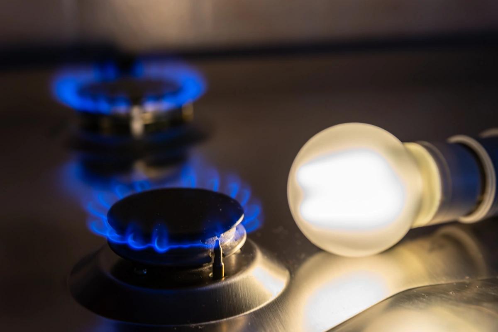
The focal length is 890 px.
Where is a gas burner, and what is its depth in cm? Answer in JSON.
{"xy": [176, 262], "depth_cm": 39.0}
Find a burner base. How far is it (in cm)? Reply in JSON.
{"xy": [176, 287], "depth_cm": 39.2}
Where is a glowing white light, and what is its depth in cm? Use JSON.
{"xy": [354, 190], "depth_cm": 40.3}
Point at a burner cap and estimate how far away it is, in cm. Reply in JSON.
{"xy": [176, 225], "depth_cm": 39.1}
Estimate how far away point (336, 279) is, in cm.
41.6
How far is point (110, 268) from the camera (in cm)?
40.9
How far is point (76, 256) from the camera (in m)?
0.437
